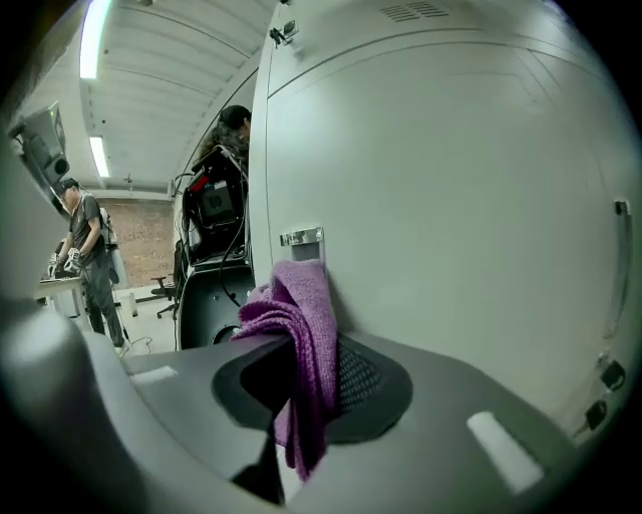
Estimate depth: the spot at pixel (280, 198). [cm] About 13.3 centimeters
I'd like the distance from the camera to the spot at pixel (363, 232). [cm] About 9.8 centimeters
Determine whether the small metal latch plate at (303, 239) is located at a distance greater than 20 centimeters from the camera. No
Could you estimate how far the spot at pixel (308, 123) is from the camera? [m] About 0.111 meters
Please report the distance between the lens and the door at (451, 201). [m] About 0.068 meters
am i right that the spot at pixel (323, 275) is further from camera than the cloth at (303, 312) Yes
